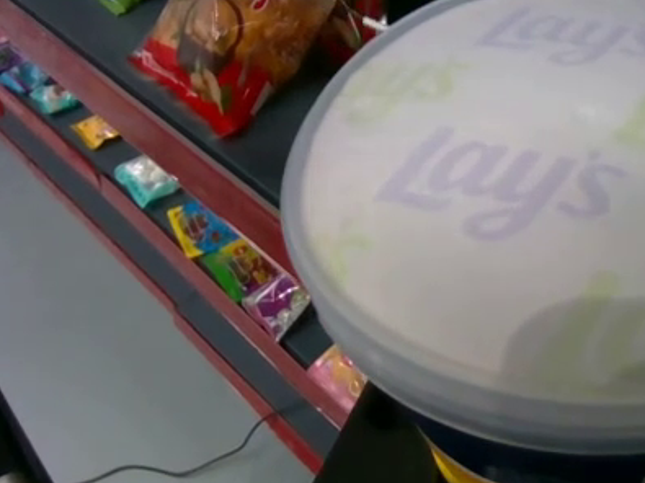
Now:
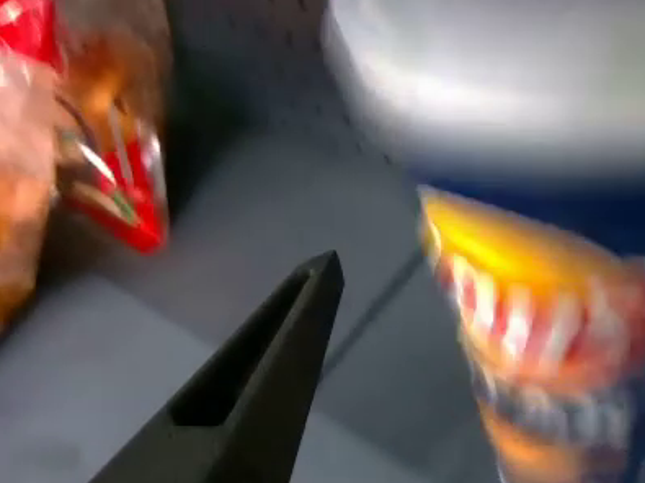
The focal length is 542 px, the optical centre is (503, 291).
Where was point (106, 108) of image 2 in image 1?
out of view
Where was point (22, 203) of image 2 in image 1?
[315, 18]
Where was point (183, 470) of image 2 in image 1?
on the gripper
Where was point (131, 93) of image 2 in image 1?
out of view
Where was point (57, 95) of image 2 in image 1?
out of view
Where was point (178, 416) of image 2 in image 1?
on the gripper
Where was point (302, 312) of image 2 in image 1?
on the gripper
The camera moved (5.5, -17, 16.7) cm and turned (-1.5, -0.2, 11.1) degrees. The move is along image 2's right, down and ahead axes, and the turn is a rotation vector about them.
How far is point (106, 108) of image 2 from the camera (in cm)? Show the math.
In image 1: out of view, so can't triangulate
Depth ≈ 30.4 cm
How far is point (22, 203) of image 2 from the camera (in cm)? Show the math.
In image 1: (315, 18)
Lens distortion: small
With the camera's turn undone = (315, 18) rotated by (1.5, 0.2, -11.1) degrees = (264, 42)
Disparity in x = 264 - 22 = 242 px
Pixels from centre = 264 - 503 = -239 px
Depth = (focal length · move right - pixels from centre · move ahead) / disparity = (542 · 5.5 - (-239) · 16.7) / 242 = (2981 - (-3991.3)) / 242 = 6972.3 / 242 = 28.8 cm
